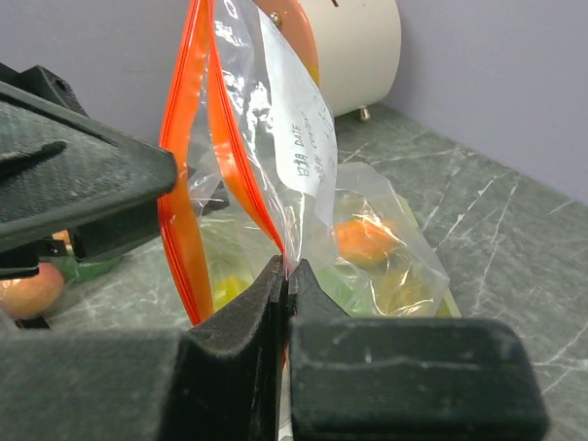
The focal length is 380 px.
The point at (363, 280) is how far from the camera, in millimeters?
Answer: 511 mm
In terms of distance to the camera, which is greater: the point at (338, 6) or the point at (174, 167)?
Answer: the point at (338, 6)
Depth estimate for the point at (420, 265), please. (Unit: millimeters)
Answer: 537 mm
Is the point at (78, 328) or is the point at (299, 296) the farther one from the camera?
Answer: the point at (78, 328)
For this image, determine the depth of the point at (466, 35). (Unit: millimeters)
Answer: 593 mm
